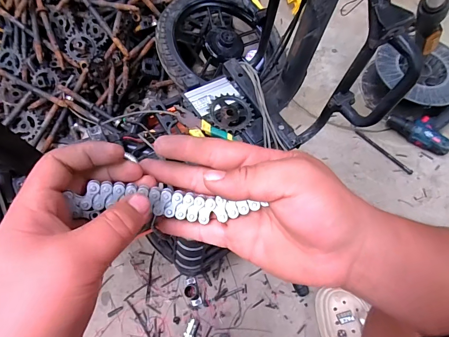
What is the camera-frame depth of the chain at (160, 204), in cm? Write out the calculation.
Edges: (65, 197), (268, 206)
Actual size across the line of sight: about 14.7 cm
Size in the image = sqrt((268 - 65)^2 + (206 - 197)^2) = 203 px
Focal length: about 310 px
Depth = focal length * actual size / size in the image = 310 * 14.7 / 203 = 22.4 cm
